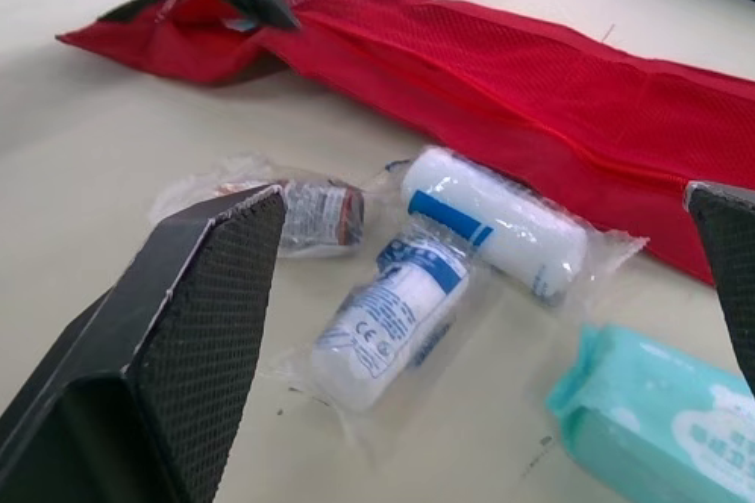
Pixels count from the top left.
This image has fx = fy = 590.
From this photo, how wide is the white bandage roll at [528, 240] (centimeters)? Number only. 3.3
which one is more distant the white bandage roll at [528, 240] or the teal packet white bandage roll
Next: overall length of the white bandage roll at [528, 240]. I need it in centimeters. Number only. 8.5
